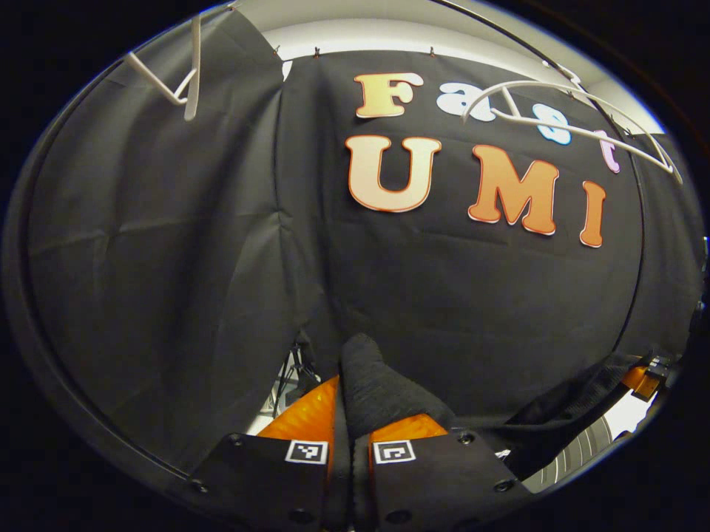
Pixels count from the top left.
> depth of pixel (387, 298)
Depth: 89.2 centimeters.
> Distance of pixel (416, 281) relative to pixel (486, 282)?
My estimate is 25.6 centimeters.
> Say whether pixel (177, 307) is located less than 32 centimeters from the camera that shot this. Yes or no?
no
